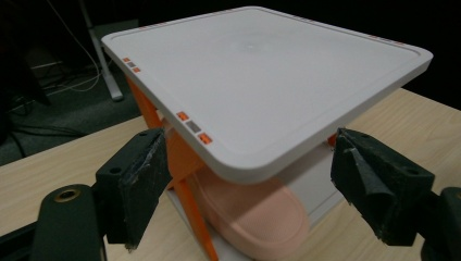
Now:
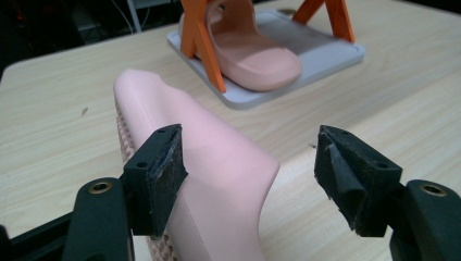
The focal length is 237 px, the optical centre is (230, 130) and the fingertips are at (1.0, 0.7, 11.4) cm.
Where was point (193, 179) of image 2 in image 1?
out of view
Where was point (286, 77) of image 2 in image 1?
[293, 249]
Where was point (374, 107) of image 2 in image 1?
out of view
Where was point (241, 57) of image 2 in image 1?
[237, 213]
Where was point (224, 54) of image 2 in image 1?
[214, 207]
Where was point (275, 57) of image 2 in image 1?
[278, 214]
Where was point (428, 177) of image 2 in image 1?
out of view
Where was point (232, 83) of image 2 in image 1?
[223, 240]
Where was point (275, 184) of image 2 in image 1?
out of view
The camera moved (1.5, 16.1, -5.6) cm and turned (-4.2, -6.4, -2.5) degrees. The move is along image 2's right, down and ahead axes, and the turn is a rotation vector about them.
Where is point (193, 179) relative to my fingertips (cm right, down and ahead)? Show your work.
Match in image 1: out of view, so can't triangulate
Depth ~ 12.0 cm
Right of the camera = (x - centre x) * depth / focal length = (193 - 230) * 12.0 / 237 = -1.9 cm
Down from the camera = (y - centre y) * depth / focal length = (179 - 130) * 12.0 / 237 = 2.5 cm
From the fingertips = (right, down, depth) - fingertips = (-1.9, 2.5, 12.0) - (1.0, 0.7, 11.4) = (-2.9, 1.8, 0.6) cm
If I closed now, would that point be between the fingertips? no
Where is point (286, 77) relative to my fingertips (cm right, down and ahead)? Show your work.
Match in image 1: (293, 249)
Lens distortion: small
With the camera's turn undone = (293, 249) rotated by (4.2, 6.4, 2.5) degrees = (315, 235)
Shift in y = 235 - 77 = 158 px
Pixels from centre = 235 - 130 = 105 px
Depth = (focal length * move down - pixels from centre * move ahead) / shift = (237 * 16.1 - 105 * (-5.6)) / 158 = (3815.7 - (-588)) / 158 = 4403.7 / 158 = 27.9 cm
Right of the camera = (x - centre x) * depth / focal length = (286 - 230) * 27.9 / 237 = 6.6 cm
Down from the camera = (y - centre y) * depth / focal length = (77 - 130) * 27.9 / 237 = -6.2 cm
From the fingertips = (right, down, depth) - fingertips = (6.6, -6.2, 27.9) - (1.0, 0.7, 11.4) = (5.6, -6.9, 16.5) cm
If I closed now, would that point be between the fingertips? no
